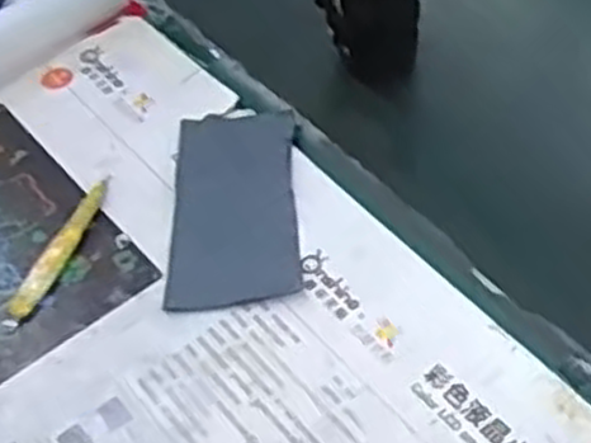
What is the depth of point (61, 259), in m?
0.609
